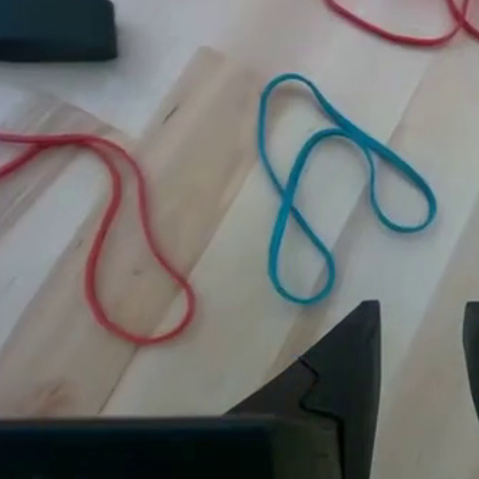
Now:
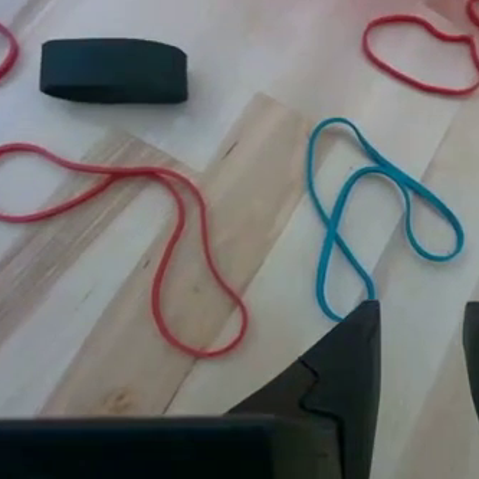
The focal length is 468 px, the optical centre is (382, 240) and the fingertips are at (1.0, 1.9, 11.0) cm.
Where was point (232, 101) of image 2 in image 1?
[171, 57]
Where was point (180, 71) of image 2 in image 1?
[107, 23]
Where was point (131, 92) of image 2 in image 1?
[51, 49]
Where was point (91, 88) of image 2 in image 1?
[3, 44]
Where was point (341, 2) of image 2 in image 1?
out of view
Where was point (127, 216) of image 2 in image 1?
[55, 190]
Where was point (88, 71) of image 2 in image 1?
out of view
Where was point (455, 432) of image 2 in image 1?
[431, 414]
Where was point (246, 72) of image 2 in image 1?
[188, 22]
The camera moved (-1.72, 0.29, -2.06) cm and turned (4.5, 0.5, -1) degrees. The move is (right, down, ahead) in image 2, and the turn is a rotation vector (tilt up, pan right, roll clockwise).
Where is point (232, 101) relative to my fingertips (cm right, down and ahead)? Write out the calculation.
Same point in image 1: (171, 57)
Lens distortion: small
With the camera's turn undone = (171, 57) rotated by (-4.5, -0.5, 1) degrees = (175, 94)
Shift in x = 175 - 232 = -57 px
Pixels from centre = 175 - 382 = -207 px
Depth = (focal length · move right - pixels from centre · move ahead) / shift = (468 · (-1.72) - (-207) · (-2.06)) / (-57) = (-804.96 - 426.42) / (-57) = -1231.38 / (-57) = 21.6 cm
Right of the camera = (x - centre x) · depth / focal length = (232 - 382) · 21.6 / 468 = -6.9 cm
Down from the camera = (y - centre y) · depth / focal length = (101 - 240) · 21.6 / 468 = -6.4 cm
From the fingertips = (right, down, depth) - fingertips = (-6.9, -6.4, 21.6) - (1.0, 1.9, 11.0) = (-7.9, -8.3, 10.6) cm
Between the fingers? no
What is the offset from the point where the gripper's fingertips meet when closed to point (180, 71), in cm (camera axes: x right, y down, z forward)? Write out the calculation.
Same point in image 1: (107, 23)
Lens distortion: small
With the camera's turn undone = (107, 23) rotated by (-4.5, -0.5, 1) degrees = (114, 61)
Shift in x = 114 - 180 = -66 px
Pixels from centre = 114 - 382 = -268 px
Depth = (focal length · move right - pixels from centre · move ahead) / shift = (468 · (-1.72) - (-268) · (-2.06)) / (-66) = (-804.96 - 552.08) / (-66) = -1357.04 / (-66) = 20.6 cm
Right of the camera = (x - centre x) · depth / focal length = (180 - 382) · 20.6 / 468 = -8.9 cm
Down from the camera = (y - centre y) · depth / focal length = (71 - 240) · 20.6 / 468 = -7.4 cm
From the fingertips = (right, down, depth) - fingertips = (-8.9, -7.4, 20.6) - (1.0, 1.9, 11.0) = (-9.9, -9.3, 9.6) cm
Between the fingers? no
